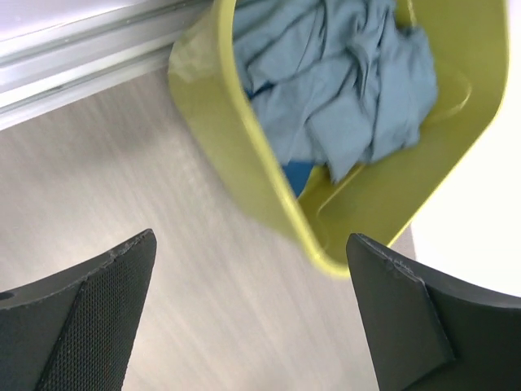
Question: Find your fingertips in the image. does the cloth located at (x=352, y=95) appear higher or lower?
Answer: higher

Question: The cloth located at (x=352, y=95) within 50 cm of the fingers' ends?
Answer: yes

